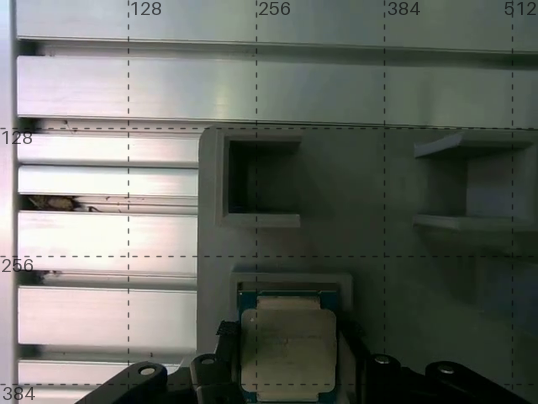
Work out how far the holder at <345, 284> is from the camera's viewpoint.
Around 6.1 inches.
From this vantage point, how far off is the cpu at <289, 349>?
Around 5.6 inches.
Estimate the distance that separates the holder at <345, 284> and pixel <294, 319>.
Around 1.2 inches.
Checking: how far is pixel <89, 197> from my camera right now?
Around 6.8 inches.
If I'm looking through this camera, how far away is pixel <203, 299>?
Around 6.6 inches.
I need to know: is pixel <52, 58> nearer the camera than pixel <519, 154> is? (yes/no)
No.
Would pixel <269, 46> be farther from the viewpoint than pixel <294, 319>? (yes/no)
Yes.
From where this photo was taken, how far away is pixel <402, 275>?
Around 6.6 inches.
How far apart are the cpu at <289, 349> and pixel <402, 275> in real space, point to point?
Around 2.7 inches.
